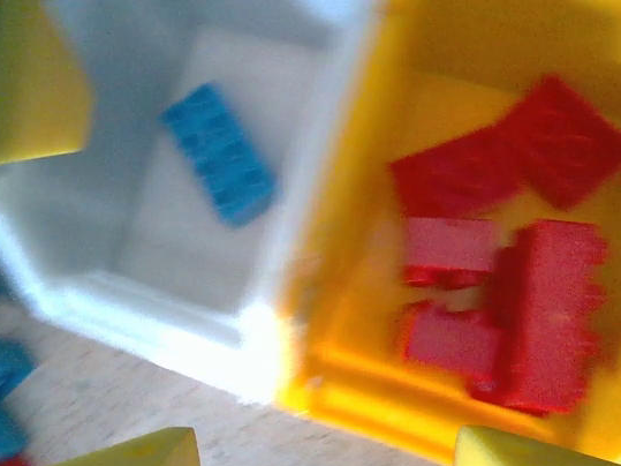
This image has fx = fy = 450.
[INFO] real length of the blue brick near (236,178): 6.6 cm
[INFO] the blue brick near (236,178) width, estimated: 2.9 cm
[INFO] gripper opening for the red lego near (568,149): 4.6 cm
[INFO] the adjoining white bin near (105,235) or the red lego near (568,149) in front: The red lego
